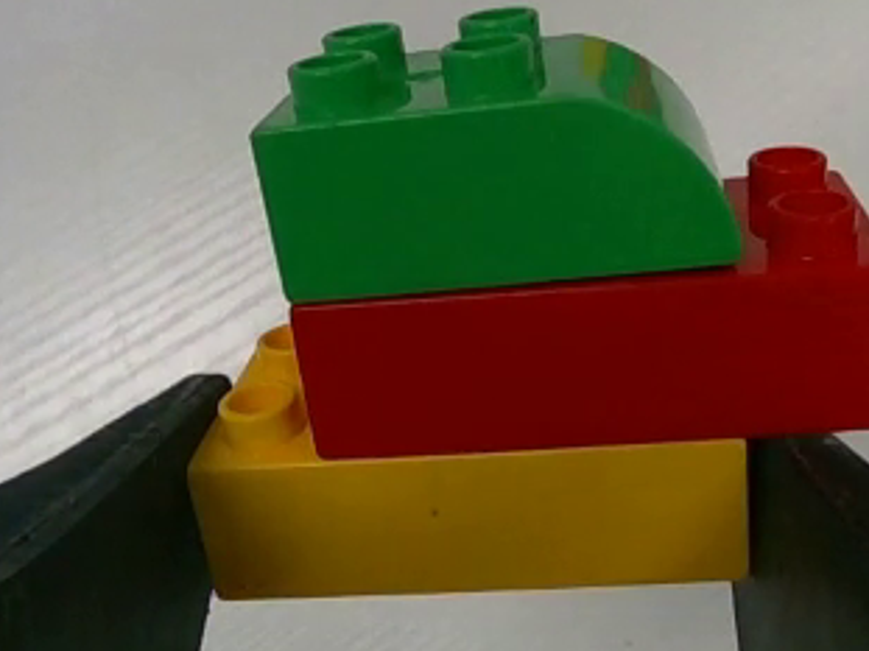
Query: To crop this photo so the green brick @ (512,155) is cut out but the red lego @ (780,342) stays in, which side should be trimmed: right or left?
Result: left
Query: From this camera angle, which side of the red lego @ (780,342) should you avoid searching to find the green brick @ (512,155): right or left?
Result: right
